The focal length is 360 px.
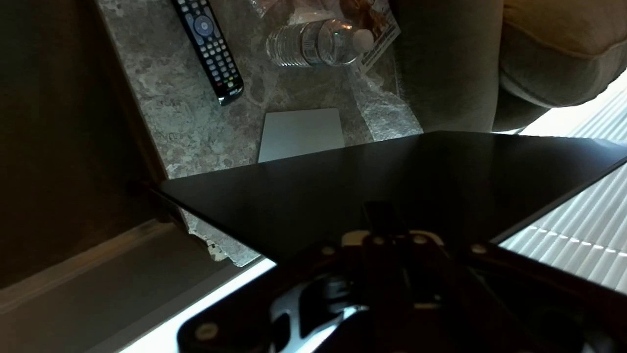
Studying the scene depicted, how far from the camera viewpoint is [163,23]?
1.561ft

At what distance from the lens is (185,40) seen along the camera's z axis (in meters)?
0.497

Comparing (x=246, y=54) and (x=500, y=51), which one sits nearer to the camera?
(x=246, y=54)

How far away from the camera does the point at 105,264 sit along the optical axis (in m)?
0.944

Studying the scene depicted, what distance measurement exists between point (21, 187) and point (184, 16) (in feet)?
2.268

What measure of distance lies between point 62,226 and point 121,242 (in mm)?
145

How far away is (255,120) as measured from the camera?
59.3 cm

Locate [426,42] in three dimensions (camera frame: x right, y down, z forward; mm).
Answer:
(221, -272, 719)

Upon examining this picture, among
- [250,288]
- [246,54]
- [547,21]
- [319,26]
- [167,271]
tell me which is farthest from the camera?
[167,271]

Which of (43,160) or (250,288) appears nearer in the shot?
(250,288)

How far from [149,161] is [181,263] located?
1.157ft

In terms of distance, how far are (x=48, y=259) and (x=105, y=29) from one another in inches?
29.77

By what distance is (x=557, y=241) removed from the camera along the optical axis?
2.271 ft

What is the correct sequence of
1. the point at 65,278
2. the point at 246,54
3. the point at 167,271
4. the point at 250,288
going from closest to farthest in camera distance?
the point at 250,288
the point at 246,54
the point at 167,271
the point at 65,278

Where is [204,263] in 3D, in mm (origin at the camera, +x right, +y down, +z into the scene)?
(-250, 188, 805)

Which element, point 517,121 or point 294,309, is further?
point 517,121

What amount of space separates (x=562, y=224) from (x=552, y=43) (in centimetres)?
35.3

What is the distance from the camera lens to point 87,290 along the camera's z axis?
2.746 ft

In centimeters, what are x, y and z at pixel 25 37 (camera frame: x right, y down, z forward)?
(-64.6, -31.5, 79.9)

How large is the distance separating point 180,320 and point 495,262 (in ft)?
2.160

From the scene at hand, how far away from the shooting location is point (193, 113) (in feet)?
1.724

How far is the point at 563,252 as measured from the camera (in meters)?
0.667

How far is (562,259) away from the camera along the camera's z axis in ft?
2.153
